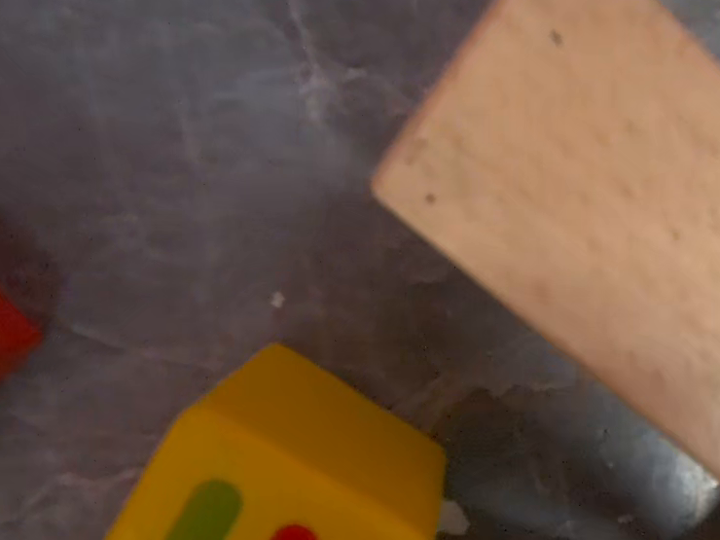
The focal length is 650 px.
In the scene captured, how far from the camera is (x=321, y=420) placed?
0.08 meters

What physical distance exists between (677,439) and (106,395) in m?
0.08

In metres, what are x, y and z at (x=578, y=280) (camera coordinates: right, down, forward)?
(0.021, 0.001, 0.062)

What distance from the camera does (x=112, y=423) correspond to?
10.4cm

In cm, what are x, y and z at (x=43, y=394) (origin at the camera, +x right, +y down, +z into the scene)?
(-4.0, 1.7, 10.6)

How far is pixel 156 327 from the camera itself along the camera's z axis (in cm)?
10.2

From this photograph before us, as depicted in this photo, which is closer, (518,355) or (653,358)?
(653,358)

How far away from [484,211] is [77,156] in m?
0.06

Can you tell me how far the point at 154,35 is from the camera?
3.82 inches

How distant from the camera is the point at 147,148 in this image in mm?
99

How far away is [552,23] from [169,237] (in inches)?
2.34

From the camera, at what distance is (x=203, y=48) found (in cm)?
9.6

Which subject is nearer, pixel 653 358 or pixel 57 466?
pixel 653 358

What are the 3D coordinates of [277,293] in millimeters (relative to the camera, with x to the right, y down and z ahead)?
(-10, 3, 98)

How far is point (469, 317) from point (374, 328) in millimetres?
13

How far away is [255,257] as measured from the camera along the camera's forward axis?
9.8cm

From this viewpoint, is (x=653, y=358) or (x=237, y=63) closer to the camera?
(x=653, y=358)

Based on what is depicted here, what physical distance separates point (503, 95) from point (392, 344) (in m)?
0.04

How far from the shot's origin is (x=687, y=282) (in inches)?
2.35

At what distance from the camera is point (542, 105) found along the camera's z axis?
2.39 inches
